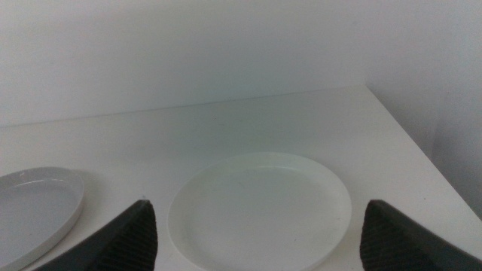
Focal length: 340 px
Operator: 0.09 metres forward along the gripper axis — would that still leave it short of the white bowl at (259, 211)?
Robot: yes
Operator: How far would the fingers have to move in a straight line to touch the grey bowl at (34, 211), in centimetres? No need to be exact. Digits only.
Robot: 39
